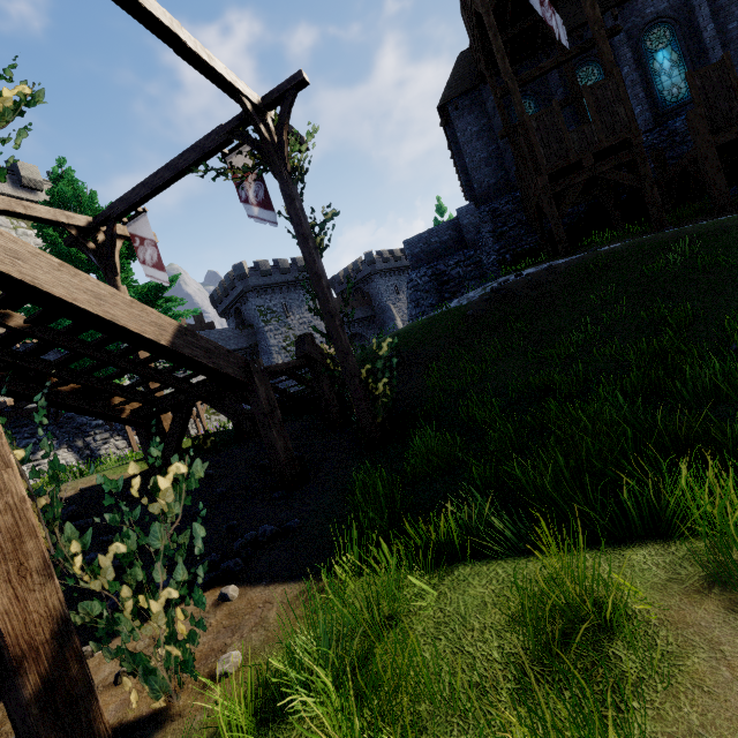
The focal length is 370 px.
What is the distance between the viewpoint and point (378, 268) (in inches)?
2152

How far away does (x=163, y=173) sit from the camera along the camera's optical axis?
885 cm

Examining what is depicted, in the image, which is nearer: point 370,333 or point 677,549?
point 677,549

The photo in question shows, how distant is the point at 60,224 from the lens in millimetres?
9141

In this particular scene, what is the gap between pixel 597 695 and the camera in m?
1.77

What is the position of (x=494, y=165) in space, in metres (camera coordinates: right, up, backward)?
(6.85, 11.14, -20.20)

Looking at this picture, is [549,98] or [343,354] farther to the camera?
[549,98]

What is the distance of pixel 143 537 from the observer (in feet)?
8.78

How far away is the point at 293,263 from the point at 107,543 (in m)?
43.3

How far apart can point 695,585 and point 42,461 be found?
31.2 m

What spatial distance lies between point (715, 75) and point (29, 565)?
62.2 feet

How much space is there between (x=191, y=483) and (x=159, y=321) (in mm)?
3850

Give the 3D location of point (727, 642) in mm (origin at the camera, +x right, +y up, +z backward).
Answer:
(1751, -1339, -1805)

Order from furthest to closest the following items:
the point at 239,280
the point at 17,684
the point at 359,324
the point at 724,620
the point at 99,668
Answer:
the point at 359,324 → the point at 239,280 → the point at 99,668 → the point at 17,684 → the point at 724,620

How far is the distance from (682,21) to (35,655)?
28.1m

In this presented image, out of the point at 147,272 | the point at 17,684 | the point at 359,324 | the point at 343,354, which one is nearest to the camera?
the point at 17,684

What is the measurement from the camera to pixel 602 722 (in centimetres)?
153

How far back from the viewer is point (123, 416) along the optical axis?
7660 millimetres

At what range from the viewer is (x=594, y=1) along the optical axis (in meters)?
12.2

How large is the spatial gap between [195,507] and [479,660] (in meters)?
6.22

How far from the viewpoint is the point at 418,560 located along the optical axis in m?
3.15

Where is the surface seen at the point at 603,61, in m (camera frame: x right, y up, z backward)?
(7.92, 10.38, -12.46)

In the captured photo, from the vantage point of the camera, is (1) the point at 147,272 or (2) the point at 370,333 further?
(2) the point at 370,333
